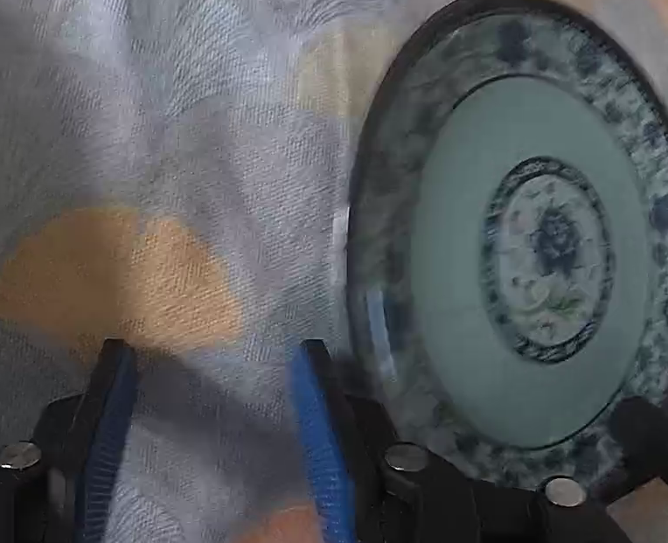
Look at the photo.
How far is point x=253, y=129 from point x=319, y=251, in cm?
3.6 centimeters

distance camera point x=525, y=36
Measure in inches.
6.2 inches

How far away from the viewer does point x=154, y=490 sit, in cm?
12.1 centimeters

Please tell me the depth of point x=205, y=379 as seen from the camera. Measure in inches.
5.0 inches

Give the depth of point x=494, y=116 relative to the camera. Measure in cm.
15.8 centimeters

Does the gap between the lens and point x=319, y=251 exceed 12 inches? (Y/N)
N

